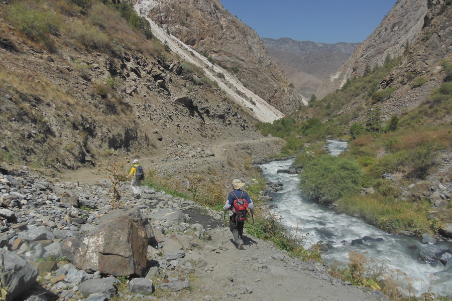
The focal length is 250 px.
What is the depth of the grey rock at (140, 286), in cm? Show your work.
Edges: (128, 286), (153, 286)
Real size ≈ 32.3 cm
Apparent size = 153 - 128 = 25 px
Depth = focal length * real size / apparent size = 250 * 32.3 / 25 = 323.0 cm
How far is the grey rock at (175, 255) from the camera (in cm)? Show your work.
Edges: (164, 256), (185, 253)
Real size ≈ 37.8 cm
Apparent size = sqrt((185 - 164)^2 + (256 - 253)^2) = 21 px
Depth = focal length * real size / apparent size = 250 * 37.8 / 21 = 450.0 cm
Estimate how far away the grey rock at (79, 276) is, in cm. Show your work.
Edges: (68, 271), (91, 277)
Real size ≈ 28.9 cm
Apparent size = sqrt((91 - 68)^2 + (277 - 271)^2) = 24 px
Depth = focal length * real size / apparent size = 250 * 28.9 / 24 = 301.0 cm
